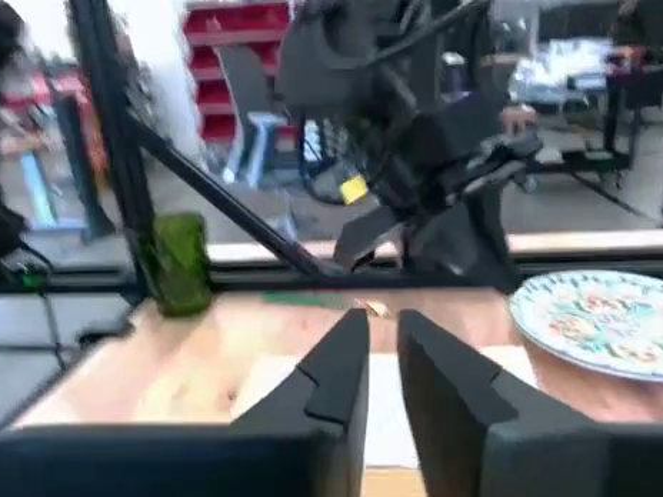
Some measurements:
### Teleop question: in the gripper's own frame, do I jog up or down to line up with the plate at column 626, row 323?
Go down.

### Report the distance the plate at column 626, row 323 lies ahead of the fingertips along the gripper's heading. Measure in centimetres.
31.5 cm forward.

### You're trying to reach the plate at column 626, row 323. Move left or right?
Right, no doubt.

